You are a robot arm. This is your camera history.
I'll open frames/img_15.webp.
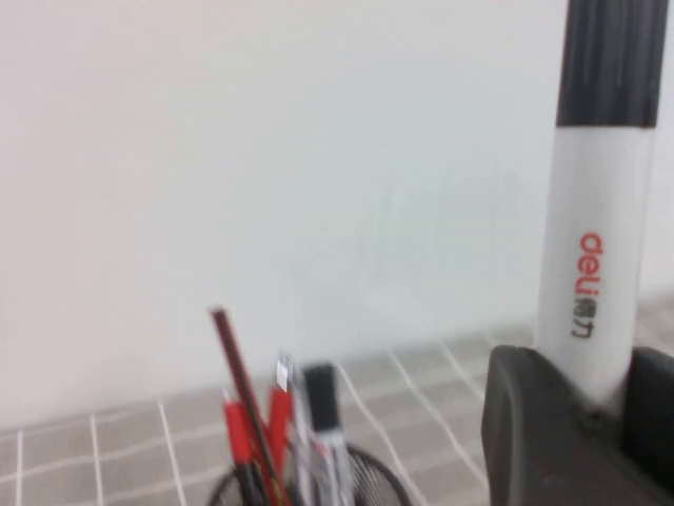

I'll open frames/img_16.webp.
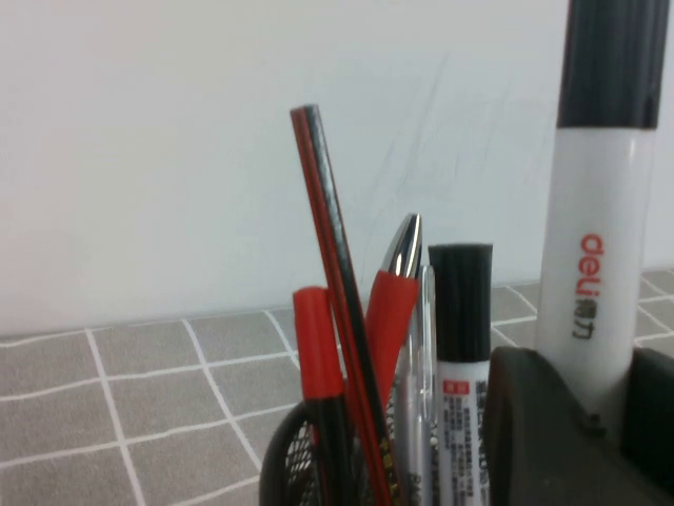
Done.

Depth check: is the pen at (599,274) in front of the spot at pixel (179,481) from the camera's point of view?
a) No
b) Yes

b

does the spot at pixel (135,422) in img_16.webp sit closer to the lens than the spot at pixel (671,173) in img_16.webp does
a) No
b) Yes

b

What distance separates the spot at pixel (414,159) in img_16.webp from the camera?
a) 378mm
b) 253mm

a

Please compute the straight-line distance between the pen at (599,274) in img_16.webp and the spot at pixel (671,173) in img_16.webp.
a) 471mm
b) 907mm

a

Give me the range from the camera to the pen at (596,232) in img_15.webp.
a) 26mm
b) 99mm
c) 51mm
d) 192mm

b

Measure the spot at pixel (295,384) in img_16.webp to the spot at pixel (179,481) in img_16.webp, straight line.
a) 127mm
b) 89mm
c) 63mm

b

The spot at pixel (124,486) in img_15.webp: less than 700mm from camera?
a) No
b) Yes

b

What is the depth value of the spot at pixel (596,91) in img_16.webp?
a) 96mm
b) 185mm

a

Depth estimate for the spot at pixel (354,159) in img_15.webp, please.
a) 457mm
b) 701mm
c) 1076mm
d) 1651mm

a

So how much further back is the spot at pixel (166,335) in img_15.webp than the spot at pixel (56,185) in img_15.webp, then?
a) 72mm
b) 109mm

a

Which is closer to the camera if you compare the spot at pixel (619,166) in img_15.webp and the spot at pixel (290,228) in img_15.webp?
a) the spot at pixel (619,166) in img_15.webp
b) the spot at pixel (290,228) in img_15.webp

a

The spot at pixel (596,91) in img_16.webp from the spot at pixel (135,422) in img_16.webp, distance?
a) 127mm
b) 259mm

b

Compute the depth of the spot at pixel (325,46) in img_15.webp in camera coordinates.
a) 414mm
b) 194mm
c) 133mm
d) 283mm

a

